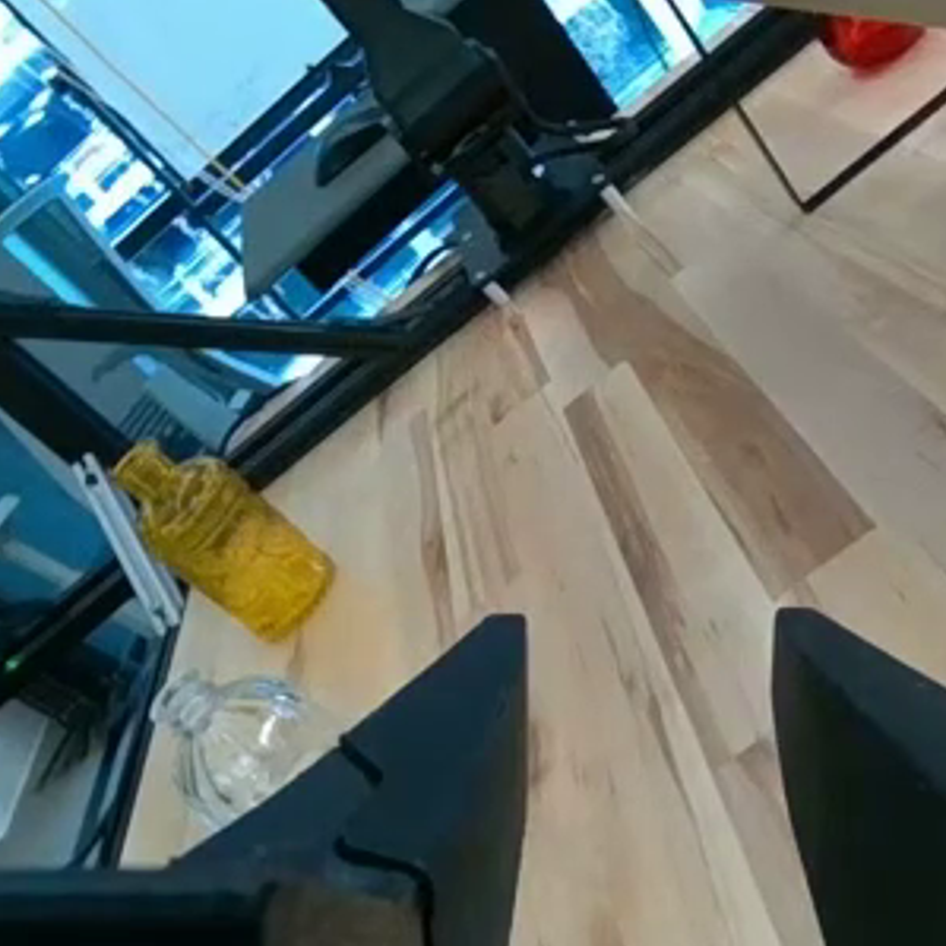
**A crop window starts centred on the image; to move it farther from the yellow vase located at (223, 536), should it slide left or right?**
right

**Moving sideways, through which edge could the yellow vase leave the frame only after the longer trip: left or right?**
right

